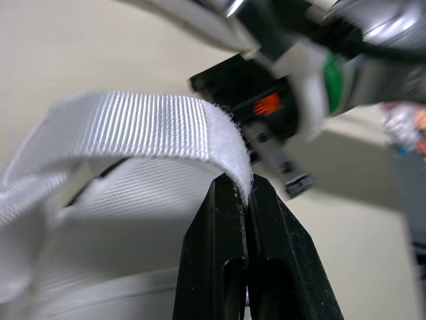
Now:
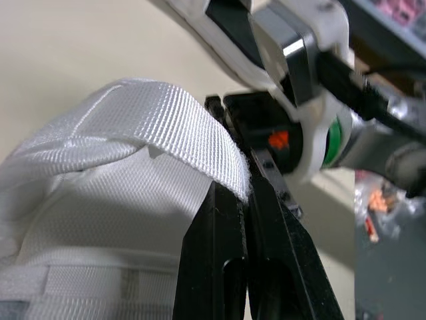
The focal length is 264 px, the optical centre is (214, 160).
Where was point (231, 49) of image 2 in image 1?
[205, 16]
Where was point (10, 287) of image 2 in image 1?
out of view
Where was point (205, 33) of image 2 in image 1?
[174, 9]
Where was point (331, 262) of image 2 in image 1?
[370, 209]
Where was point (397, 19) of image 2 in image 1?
out of view
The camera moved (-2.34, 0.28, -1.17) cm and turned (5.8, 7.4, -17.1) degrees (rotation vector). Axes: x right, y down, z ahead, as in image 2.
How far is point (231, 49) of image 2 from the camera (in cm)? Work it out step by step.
In image 1: (205, 16)
Lens distortion: small
Corrected for the turn = (205, 16) rotated by (-5.8, -7.4, 17.1) degrees = (210, 47)
Disparity in x = 210 - 231 = -21 px
Pixels from centre = 210 - 214 = -4 px
Depth = (focal length · move right - pixels from centre · move ahead) / disparity = (264 · (-2.34) - (-4) · (-1.17)) / (-21) = (-617.76 - 4.68) / (-21) = -622.44 / (-21) = 29.6 cm
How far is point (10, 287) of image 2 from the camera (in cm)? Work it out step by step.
In image 1: out of view, so can't triangulate
Estimated depth ≈ 9.6 cm
